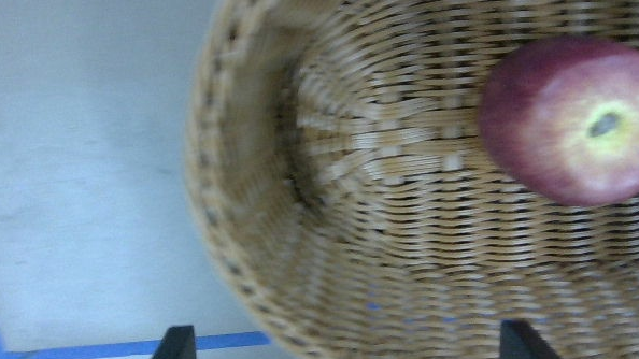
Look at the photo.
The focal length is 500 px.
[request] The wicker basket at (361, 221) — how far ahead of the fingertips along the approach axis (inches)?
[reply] 4.7 inches
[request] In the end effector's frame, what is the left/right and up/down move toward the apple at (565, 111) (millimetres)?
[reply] 90 millimetres right, 70 millimetres up
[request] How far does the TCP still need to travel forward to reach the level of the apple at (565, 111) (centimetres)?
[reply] 4.6 centimetres
